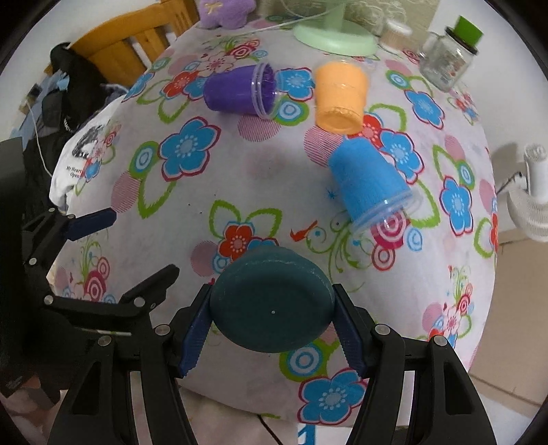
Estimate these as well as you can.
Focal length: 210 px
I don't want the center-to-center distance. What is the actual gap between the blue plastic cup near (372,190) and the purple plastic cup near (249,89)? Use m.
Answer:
0.083
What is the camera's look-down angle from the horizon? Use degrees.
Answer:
78
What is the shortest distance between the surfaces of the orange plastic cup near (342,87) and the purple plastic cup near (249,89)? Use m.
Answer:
0.049
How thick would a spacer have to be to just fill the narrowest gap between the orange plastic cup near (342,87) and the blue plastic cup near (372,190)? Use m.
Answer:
0.032
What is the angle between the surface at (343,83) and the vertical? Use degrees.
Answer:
66
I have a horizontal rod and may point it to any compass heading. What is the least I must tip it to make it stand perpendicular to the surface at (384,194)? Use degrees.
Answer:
63
